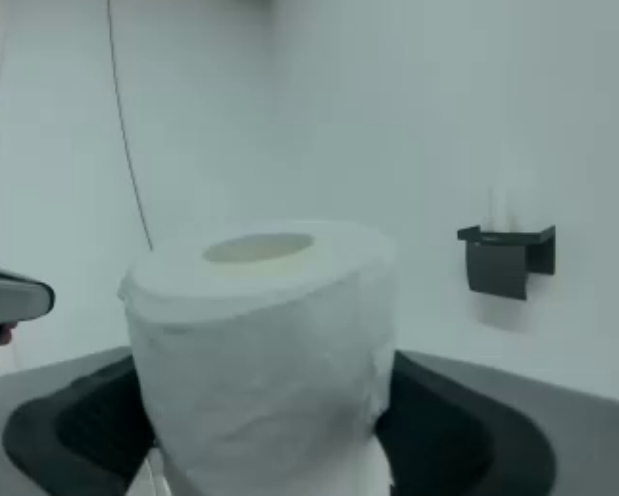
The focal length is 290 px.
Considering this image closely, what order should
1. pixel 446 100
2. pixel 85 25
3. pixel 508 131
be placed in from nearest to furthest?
pixel 508 131 < pixel 446 100 < pixel 85 25

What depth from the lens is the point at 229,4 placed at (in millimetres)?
1265

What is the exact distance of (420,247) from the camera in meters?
0.835

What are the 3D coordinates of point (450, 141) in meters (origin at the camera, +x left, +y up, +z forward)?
(-0.367, 0.260, 0.691)

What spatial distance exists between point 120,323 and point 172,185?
702 millimetres

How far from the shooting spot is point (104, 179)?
3.548 feet

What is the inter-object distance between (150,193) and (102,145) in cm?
32.4

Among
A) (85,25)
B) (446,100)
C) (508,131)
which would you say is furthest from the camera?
(85,25)

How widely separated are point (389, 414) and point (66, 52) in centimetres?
172.0

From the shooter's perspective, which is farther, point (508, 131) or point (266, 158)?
point (266, 158)

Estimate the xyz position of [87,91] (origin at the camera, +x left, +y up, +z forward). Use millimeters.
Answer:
(1021, 716, 984)

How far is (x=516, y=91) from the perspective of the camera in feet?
1.707

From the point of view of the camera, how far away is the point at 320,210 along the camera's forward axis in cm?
126.6

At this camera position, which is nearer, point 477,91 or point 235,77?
point 477,91

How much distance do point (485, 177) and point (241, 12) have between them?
1.563 m

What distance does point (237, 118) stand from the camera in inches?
53.66

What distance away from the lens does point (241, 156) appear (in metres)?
1.393

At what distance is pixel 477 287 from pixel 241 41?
1589 millimetres

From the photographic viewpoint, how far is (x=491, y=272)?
22.51 inches

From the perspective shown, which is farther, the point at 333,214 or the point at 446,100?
the point at 333,214

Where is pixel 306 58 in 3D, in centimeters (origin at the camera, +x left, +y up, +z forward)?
(-1.1, 86.1, 116.8)

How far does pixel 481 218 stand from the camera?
0.660 meters

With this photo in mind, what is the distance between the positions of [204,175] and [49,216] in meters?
0.760
